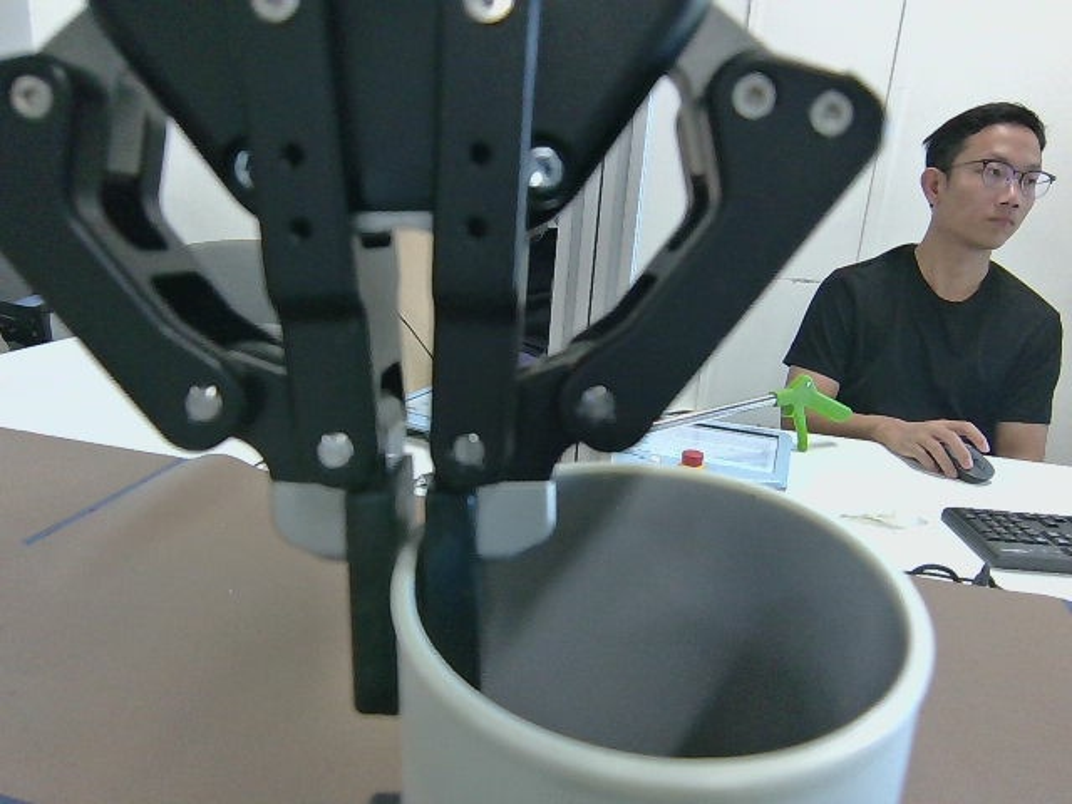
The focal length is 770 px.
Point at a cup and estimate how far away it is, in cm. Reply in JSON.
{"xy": [700, 644], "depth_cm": 15.8}
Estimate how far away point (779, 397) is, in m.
1.183
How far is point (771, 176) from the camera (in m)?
0.099
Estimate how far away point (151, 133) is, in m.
0.113
